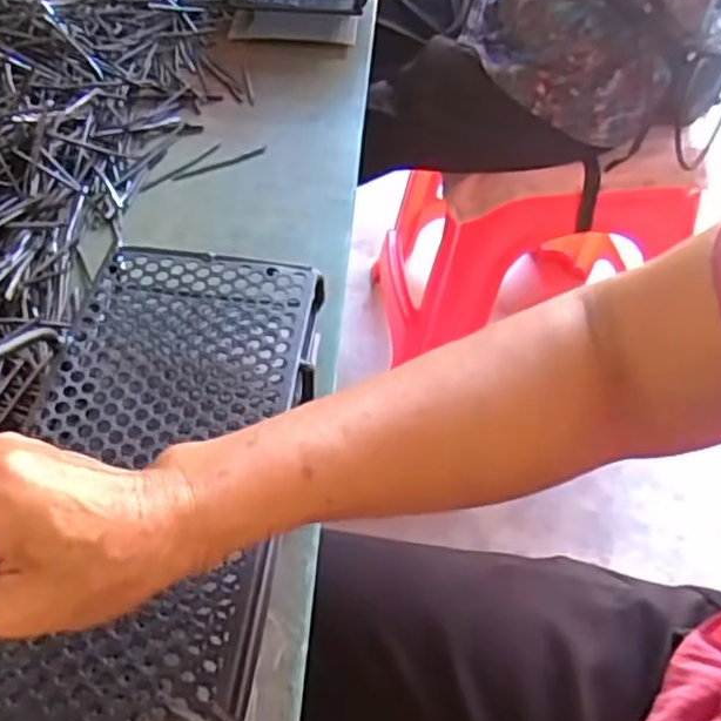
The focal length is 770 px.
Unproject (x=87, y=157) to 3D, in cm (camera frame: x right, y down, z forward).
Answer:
(-25.1, -18.6, 66.2)

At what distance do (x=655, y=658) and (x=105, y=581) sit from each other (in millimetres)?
326

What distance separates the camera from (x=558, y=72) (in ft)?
2.809

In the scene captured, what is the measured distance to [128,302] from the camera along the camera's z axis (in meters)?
0.462

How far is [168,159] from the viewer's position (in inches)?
27.43

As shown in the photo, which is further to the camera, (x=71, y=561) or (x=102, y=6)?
(x=102, y=6)

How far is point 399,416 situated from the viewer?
1.088 ft

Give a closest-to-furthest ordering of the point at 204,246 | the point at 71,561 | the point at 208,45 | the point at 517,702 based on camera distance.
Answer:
1. the point at 71,561
2. the point at 517,702
3. the point at 204,246
4. the point at 208,45

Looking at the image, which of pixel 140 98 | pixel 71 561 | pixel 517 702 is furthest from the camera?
pixel 140 98

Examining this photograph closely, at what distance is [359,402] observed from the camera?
33.9 centimetres

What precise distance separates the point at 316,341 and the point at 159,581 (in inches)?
11.38

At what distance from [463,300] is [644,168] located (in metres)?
0.295

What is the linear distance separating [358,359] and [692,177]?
54.3 centimetres

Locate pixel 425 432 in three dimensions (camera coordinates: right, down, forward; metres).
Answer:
(0.025, 0.029, 0.330)

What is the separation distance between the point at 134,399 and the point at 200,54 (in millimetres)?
538

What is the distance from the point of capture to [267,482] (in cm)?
30.7

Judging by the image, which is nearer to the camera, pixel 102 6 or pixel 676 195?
pixel 102 6

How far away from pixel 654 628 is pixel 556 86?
0.595m

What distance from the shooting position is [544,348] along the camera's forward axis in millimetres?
353

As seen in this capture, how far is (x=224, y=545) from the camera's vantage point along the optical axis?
30.0cm

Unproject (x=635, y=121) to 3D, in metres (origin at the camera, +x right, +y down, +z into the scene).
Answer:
(0.318, -0.284, 0.936)

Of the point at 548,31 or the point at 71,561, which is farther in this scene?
the point at 548,31

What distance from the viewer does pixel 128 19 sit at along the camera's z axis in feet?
2.741
